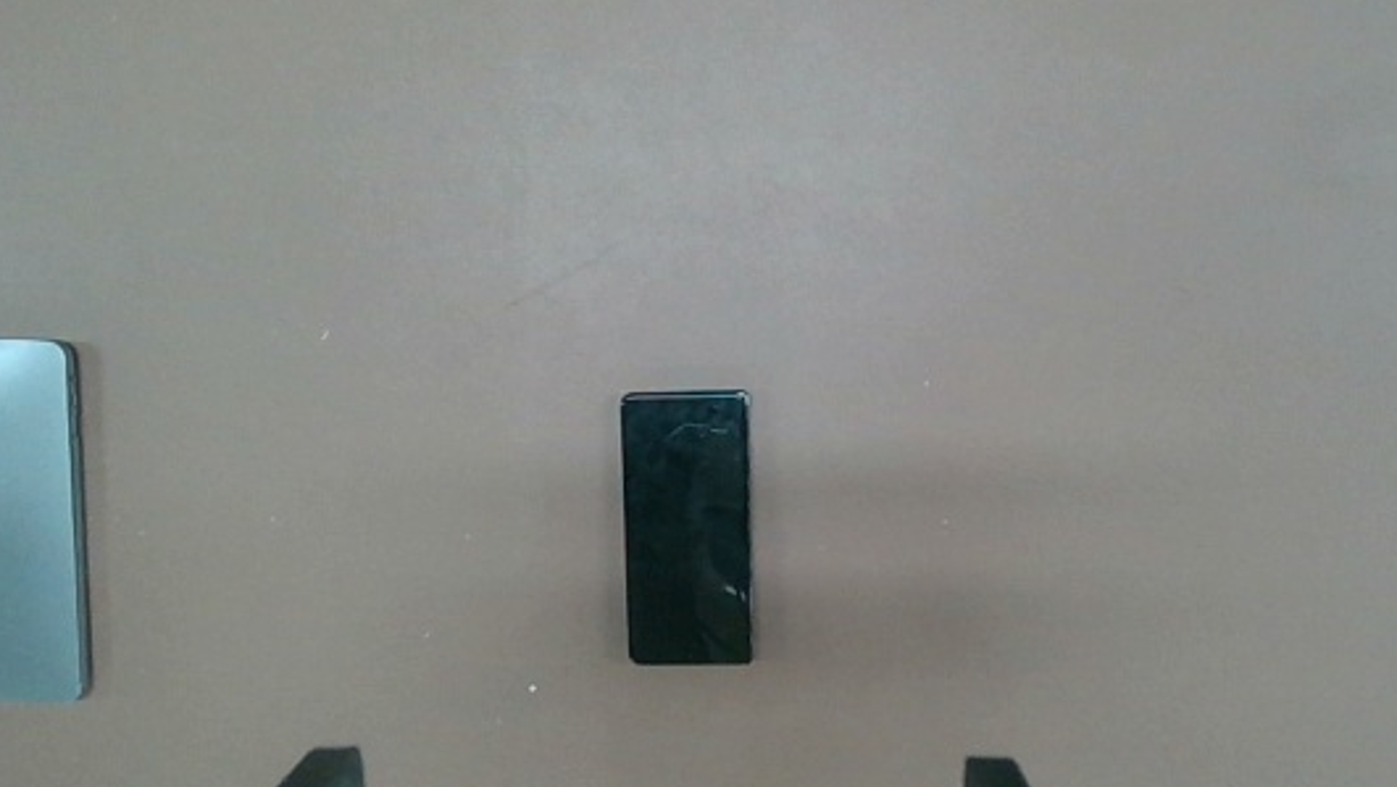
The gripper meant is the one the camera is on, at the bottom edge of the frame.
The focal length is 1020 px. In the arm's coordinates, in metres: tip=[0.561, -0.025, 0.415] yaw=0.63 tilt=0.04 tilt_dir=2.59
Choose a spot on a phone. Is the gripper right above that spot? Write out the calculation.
Phone: pixel (685, 438)
Going straight down, the gripper lands at: (725, 456)
Gap right in the picture ≈ -0.023 m
Gap up in the picture ≈ 0.011 m
Picture right, in the arm's axes = (cos(yaw), sin(yaw)) = (cos(0.63), sin(0.63)) = (0.808, 0.589)
Picture up, in the arm's axes = (-sin(yaw), cos(yaw)) = (-0.589, 0.808)
Move = gap right · picture right + gap up · picture up = -0.023 · (0.808, 0.589) + 0.011 · (-0.589, 0.808) = (-0.025, -0.005) m
New position = tip + move = (0.561, -0.025) + (-0.025, -0.005) = (0.536, -0.030) m
Distance to move = √((-0.025)² + (-0.005)²) = 0.025 m
Lined up (within 0.02 m)? 0.025 ≥ 0.02, so no
